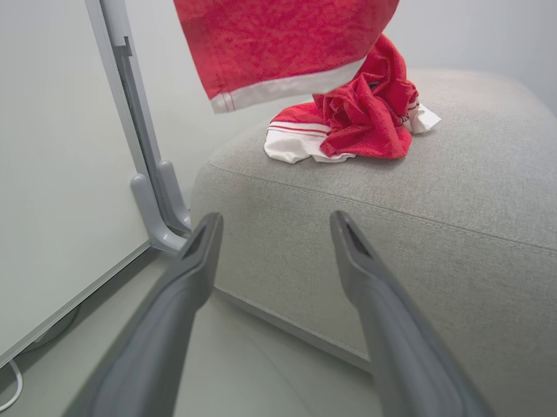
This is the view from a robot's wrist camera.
1. Please tell me whether the point at [452, 230] or the point at [284, 231] is farther from the camera.
Probably the point at [284, 231].
2. Please tell me whether the point at [91, 311] or the point at [290, 363] is farther from the camera.
Probably the point at [91, 311].
3. distance from the point at [284, 231] to the point at [290, 363]?
That's roughly 29.3 cm.
4. In the actual world, the point at [196, 180] is how far from the point at [91, 311]?
I'd say 42.0 cm.
5. Can you tell how far the point at [49, 289] is from the camera?
51.1 cm.
